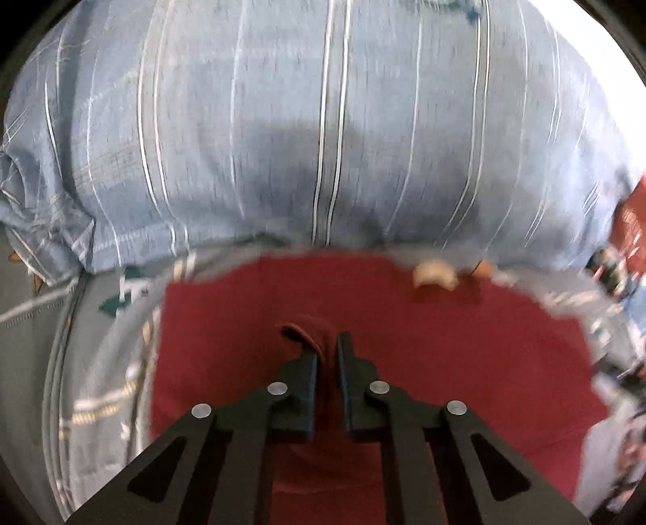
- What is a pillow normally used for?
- A pillow is normally used to support the head while resting or sleeping.
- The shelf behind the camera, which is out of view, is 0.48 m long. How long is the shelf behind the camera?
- The shelf behind the camera is 0.48 m long.
- How much distance separates the camera from pixel <350, 156> (inches)?
- about 6.3in
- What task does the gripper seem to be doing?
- It seems to be picking up or arranging a piece of dark red cloth.
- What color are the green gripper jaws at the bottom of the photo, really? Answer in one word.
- Black
